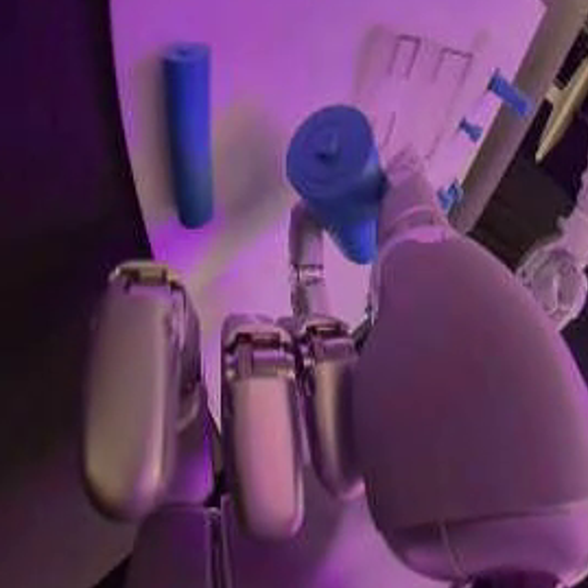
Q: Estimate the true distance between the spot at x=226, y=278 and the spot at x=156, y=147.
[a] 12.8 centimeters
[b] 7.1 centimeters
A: b
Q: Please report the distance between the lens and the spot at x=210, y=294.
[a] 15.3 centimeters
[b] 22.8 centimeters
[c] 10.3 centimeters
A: a
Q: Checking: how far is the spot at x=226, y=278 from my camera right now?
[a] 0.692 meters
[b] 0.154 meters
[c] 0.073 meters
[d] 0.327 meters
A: b
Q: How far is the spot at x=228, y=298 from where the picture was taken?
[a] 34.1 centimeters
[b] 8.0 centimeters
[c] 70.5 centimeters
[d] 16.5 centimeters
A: d
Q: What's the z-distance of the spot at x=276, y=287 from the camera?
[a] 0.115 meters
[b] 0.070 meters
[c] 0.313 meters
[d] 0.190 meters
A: d
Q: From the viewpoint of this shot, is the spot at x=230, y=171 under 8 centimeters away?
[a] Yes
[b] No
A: b
